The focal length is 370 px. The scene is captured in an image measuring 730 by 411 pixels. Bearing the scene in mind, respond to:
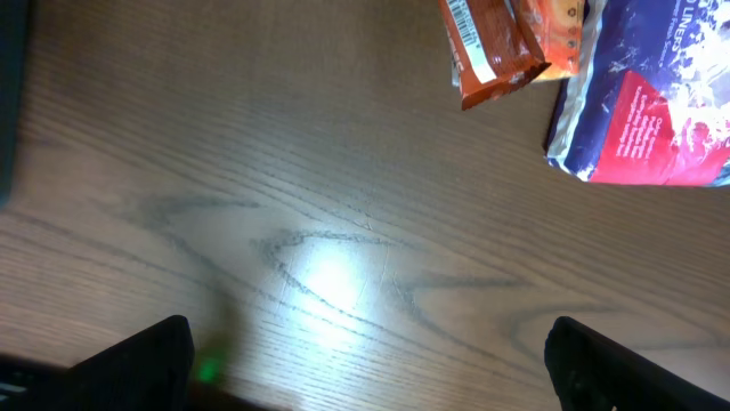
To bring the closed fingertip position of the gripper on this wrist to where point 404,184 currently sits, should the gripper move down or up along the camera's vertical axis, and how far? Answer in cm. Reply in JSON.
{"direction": "up", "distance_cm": 5.0}

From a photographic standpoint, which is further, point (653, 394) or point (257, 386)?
point (257, 386)

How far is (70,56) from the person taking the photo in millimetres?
244

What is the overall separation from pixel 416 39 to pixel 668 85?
0.14 m

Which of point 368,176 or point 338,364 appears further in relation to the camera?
point 338,364

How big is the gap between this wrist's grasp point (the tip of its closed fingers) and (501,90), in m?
0.17

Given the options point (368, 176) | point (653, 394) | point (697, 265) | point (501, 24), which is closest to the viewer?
point (653, 394)

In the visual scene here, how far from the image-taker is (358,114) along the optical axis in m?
0.26

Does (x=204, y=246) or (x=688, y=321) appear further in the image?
(x=688, y=321)

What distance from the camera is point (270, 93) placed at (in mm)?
253

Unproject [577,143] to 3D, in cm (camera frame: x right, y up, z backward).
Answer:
(12.5, 3.8, -21.9)

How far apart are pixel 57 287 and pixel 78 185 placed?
9.3 cm

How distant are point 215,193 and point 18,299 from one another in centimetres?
19.6

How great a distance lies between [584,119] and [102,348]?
0.41 metres

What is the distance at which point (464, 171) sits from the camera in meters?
0.27

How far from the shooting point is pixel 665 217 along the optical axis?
0.28 m

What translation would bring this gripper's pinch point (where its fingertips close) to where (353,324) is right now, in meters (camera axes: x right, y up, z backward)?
(-0.011, -0.066, -0.216)

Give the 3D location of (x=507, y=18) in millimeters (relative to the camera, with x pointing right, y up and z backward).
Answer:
(75, 101, -198)

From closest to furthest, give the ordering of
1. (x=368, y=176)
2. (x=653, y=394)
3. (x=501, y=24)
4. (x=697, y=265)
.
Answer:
(x=653, y=394), (x=501, y=24), (x=368, y=176), (x=697, y=265)

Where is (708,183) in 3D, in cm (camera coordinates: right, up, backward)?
(20.7, 1.4, -22.2)

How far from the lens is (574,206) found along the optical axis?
10.97 inches

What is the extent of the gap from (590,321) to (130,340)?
0.34m

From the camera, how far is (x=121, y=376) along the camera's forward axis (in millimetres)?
70

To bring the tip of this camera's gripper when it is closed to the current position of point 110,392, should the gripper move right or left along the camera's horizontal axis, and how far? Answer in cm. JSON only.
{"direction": "left", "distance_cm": 4.6}

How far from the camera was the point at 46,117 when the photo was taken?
25.6cm

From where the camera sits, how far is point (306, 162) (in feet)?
0.88

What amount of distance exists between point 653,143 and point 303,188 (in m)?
0.22
